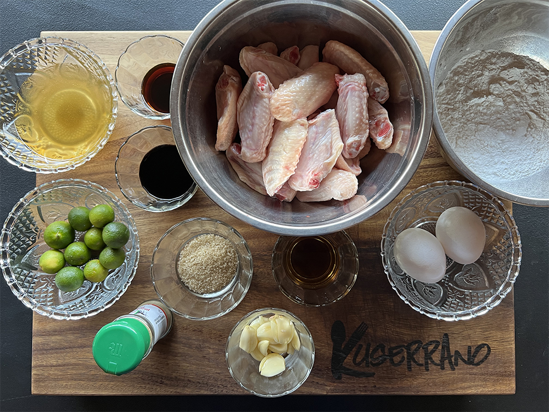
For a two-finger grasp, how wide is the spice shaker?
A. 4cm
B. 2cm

A

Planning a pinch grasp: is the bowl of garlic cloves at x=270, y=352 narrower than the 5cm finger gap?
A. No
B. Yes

A

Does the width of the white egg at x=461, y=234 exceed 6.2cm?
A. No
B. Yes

A

